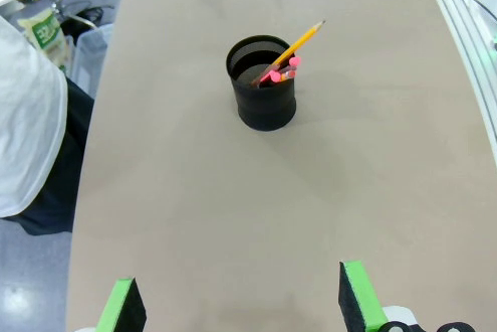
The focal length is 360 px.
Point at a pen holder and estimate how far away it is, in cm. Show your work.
Pixel: (265, 107)
Edges: (254, 37), (268, 130)
Apparent size = sqrt((268 - 254)^2 + (130 - 37)^2) = 94 px
Physical size: about 12.5 cm
Depth = focal length * physical size / apparent size = 360 * 12.5 / 94 = 47.9 cm
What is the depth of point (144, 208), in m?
0.48
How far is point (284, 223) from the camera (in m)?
0.44
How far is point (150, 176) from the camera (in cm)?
49.7
